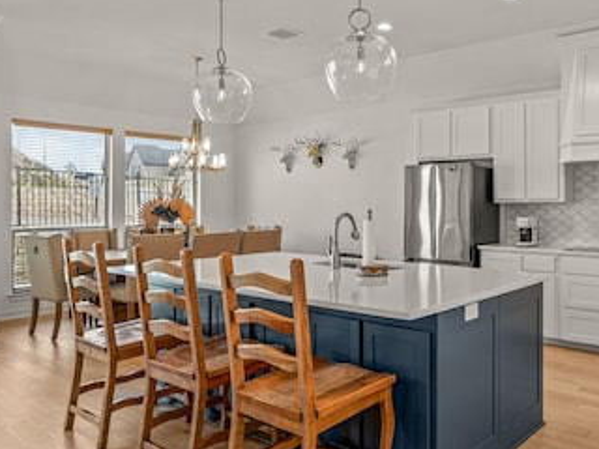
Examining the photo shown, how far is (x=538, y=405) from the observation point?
122 inches

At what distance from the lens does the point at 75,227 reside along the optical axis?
7.06 meters

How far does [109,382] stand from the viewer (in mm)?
3158

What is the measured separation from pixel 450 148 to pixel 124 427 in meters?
3.84

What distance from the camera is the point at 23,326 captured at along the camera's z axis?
20.6ft

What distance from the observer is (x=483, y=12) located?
438cm

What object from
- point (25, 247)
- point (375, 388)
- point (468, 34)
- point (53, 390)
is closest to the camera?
point (375, 388)

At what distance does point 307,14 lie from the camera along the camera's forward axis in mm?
4614

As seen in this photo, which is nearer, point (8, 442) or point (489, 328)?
point (489, 328)

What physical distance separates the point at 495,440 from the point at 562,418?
0.80 meters

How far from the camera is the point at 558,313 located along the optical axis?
4.69 meters

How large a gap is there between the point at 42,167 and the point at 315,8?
3916mm

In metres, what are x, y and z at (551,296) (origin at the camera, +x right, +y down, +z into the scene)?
(2.19, 0.62, 4.75)

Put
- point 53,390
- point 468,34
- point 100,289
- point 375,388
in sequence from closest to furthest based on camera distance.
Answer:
point 375,388, point 100,289, point 53,390, point 468,34

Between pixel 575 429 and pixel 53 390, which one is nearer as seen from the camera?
pixel 575 429

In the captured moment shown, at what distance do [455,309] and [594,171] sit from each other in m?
3.42

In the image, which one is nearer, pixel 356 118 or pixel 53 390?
pixel 53 390

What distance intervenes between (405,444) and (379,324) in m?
0.51

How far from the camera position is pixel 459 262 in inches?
207

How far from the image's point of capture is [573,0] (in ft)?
13.1

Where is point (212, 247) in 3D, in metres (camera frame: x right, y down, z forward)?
(-0.77, 0.20, 5.48)

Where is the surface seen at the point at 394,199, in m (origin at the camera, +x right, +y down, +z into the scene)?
(1.15, -0.31, 6.69)

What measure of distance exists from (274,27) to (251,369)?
3.26 metres
